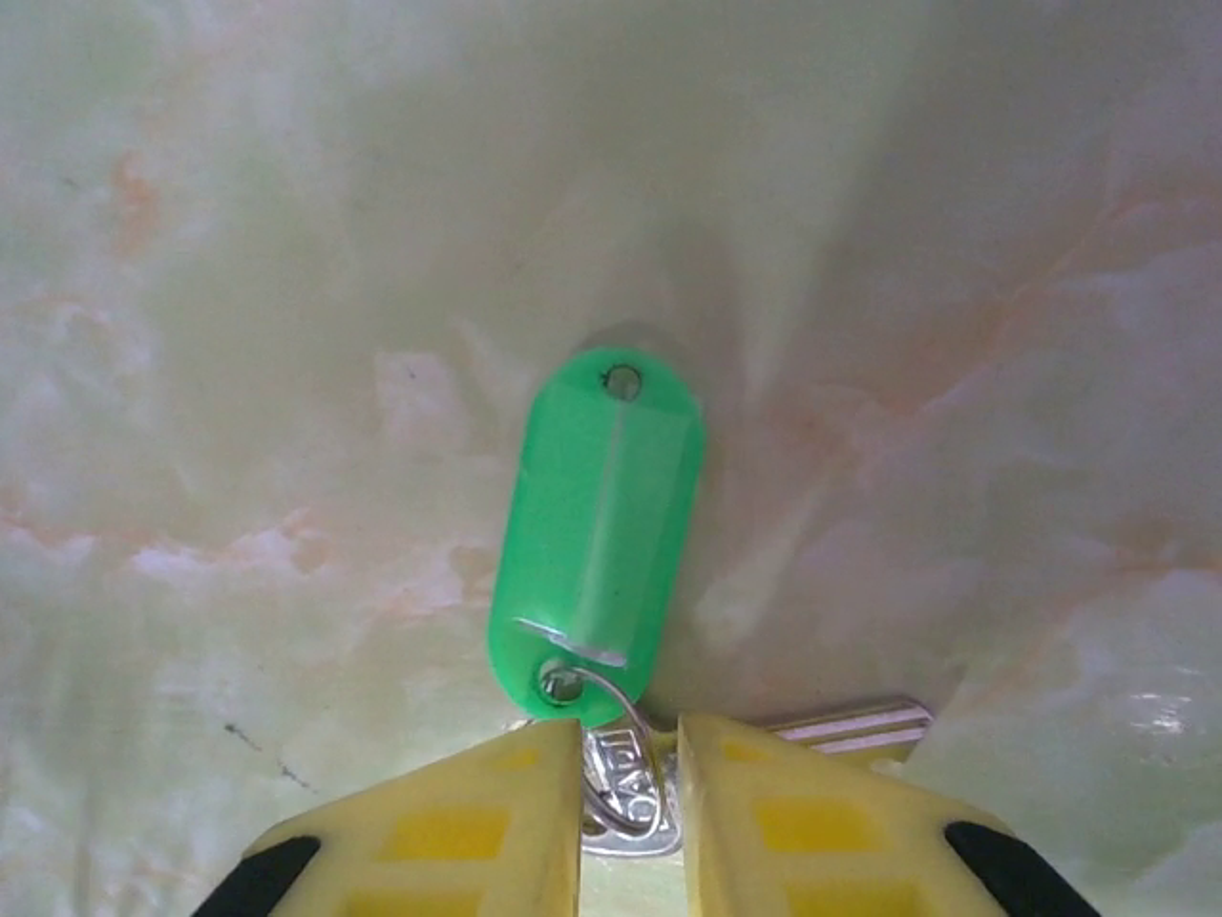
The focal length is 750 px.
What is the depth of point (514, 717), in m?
0.107
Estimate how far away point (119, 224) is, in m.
0.115
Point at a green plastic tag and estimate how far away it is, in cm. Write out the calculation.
Position in the image: (613, 449)
Opposite edges: (510, 519), (680, 553)
Span in pixels = √((680 - 510)² + (553 - 519)²) = 173 px
Real span ≈ 2.2 cm
Depth = focal length · real span / span in pixels = 750 · 2.2 / 173 = 9.5 cm
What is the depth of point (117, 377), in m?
0.120
